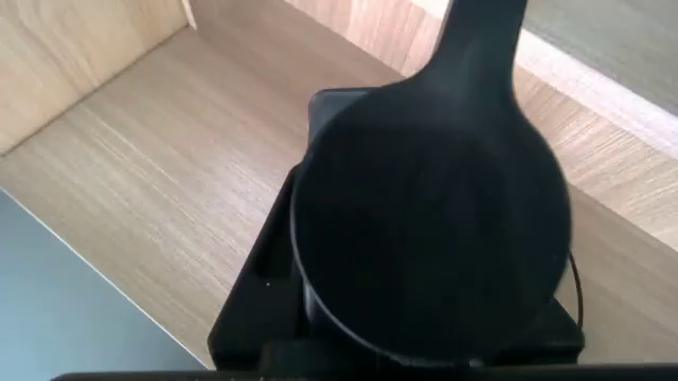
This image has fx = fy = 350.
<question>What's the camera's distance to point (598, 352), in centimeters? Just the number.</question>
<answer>41</answer>
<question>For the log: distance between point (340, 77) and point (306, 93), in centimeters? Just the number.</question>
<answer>6</answer>
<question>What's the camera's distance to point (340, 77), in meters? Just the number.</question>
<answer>0.51</answer>
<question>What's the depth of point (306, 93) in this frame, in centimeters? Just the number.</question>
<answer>49</answer>
